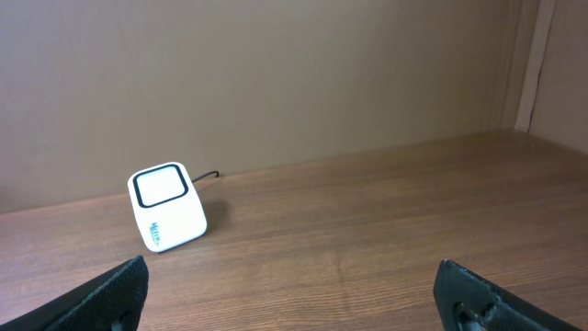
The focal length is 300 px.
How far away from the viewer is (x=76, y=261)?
438 mm

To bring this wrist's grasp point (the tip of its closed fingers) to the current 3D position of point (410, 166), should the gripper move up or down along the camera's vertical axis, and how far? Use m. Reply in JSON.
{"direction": "up", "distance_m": 0.031}

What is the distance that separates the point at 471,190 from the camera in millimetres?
467

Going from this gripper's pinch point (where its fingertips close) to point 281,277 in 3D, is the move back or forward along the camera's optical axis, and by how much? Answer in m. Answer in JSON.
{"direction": "forward", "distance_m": 0.261}

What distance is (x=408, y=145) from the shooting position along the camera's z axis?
2.162 ft

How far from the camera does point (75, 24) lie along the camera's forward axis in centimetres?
50.5

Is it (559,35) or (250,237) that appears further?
(559,35)

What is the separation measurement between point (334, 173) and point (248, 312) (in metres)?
0.33

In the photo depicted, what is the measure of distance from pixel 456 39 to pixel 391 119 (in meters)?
0.19

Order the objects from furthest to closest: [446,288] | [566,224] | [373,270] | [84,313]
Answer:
1. [566,224]
2. [373,270]
3. [446,288]
4. [84,313]

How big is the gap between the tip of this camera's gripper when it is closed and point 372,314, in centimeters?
24.3

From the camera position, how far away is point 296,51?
56.1 centimetres

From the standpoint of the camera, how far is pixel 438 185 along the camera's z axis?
49.4cm

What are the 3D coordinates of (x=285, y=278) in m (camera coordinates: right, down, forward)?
(-0.007, 0.134, 0.353)

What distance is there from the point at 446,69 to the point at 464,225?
14.08 inches

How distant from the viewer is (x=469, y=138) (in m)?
0.66

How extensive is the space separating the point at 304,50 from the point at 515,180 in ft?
1.39

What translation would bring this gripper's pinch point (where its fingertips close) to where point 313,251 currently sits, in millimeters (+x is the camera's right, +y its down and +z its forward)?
(30, 78, 294)

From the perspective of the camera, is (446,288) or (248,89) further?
(248,89)

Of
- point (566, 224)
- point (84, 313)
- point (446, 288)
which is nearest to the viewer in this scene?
point (84, 313)

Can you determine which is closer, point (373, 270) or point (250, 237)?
point (373, 270)

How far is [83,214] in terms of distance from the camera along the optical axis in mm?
570

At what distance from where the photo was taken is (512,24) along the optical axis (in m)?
0.58

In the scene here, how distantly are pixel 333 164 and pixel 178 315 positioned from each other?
40.4 centimetres

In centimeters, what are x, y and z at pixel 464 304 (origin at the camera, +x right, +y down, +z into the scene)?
(4.6, 3.7, 7.9)

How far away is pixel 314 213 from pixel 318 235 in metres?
0.06

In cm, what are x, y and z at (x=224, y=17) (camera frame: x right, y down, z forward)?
(-11.8, -26.0, 52.6)
